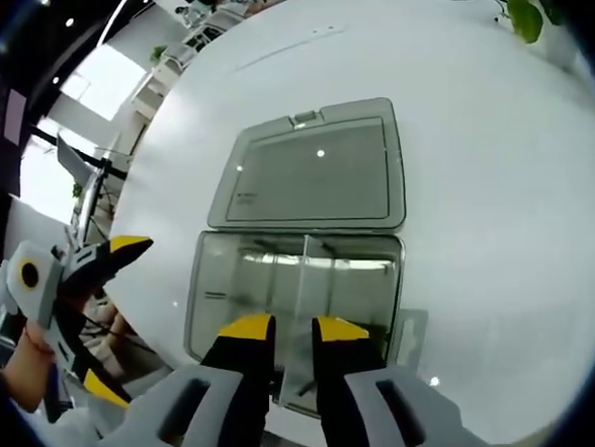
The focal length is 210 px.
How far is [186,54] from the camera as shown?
7.109ft

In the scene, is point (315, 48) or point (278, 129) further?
point (315, 48)

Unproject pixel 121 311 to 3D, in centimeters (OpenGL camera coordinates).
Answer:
(-39.7, -20.1, -33.3)

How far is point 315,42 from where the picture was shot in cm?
27.7

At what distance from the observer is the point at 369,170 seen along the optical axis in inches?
5.61

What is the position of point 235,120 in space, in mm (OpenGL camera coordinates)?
(-95, 158, -292)

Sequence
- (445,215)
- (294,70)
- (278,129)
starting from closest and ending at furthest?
1. (445,215)
2. (278,129)
3. (294,70)

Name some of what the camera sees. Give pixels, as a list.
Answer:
- divider (303, 279)

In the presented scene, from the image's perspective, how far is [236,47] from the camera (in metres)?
0.465

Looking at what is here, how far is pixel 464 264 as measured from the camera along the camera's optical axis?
0.374ft

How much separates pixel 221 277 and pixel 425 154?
0.211 m

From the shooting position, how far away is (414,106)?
163 mm

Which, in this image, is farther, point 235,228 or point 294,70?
point 294,70

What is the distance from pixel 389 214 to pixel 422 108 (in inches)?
5.04

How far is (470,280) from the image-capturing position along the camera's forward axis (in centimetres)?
10.9

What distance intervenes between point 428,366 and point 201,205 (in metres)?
0.297

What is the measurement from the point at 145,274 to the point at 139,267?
39mm

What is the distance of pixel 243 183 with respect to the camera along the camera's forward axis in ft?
0.641
